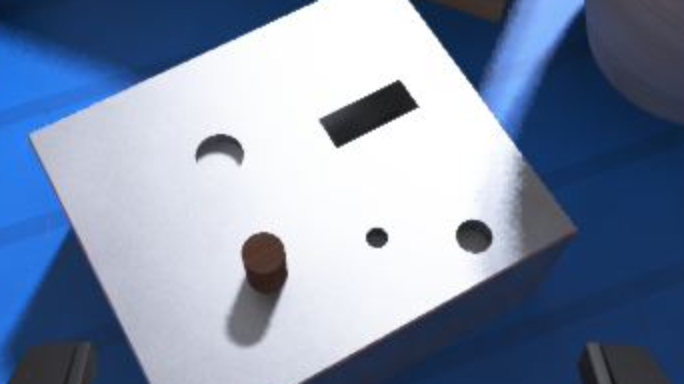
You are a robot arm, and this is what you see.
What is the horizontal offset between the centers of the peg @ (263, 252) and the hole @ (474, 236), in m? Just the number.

0.043

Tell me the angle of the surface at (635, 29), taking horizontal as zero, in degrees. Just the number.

78

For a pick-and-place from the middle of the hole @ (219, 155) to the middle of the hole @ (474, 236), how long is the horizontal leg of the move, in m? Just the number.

0.056

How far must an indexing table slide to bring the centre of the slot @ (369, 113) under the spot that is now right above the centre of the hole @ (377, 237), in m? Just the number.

0.029

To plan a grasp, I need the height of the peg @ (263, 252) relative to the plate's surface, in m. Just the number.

0.012

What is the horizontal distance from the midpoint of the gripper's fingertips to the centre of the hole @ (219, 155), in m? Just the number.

0.056

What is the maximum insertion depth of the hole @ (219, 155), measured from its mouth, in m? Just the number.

0.003

